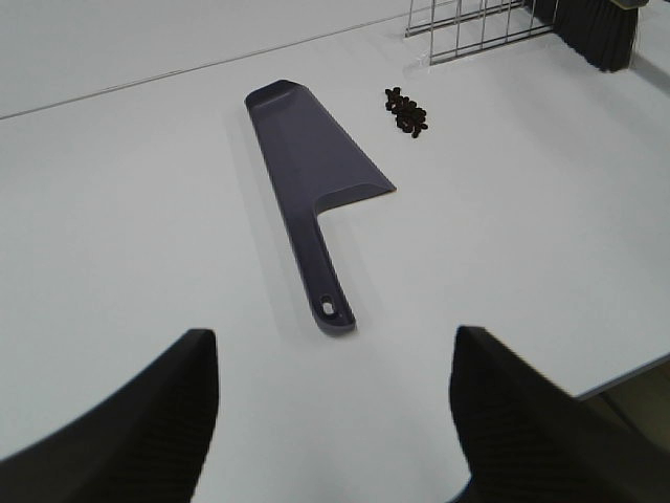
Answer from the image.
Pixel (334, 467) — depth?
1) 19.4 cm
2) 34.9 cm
2) 34.9 cm
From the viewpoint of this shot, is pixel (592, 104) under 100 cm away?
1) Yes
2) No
1) Yes
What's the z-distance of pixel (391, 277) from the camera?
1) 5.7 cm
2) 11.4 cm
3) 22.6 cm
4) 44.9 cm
4) 44.9 cm
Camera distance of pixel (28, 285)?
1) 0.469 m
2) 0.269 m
1) 0.469 m
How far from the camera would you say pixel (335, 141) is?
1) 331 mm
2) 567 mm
2) 567 mm
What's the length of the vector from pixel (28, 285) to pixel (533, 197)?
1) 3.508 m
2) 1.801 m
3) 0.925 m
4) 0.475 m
4) 0.475 m
